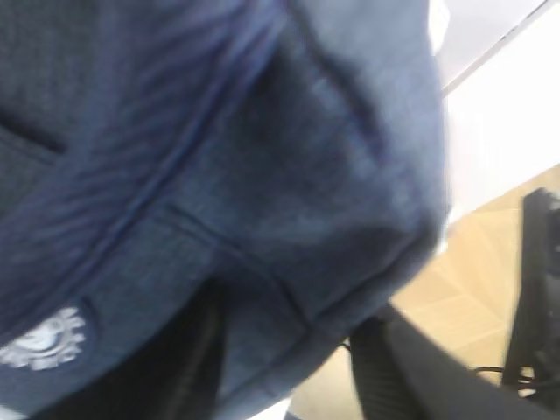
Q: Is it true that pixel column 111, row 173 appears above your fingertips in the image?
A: Yes.
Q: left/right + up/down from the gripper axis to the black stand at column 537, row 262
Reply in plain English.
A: It's 224 millimetres to the right and 118 millimetres down in the gripper's frame.
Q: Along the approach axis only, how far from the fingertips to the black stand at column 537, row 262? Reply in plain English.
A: 240 millimetres.
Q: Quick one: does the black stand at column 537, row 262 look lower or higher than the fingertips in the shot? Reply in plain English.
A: The black stand at column 537, row 262 is higher in the shot.
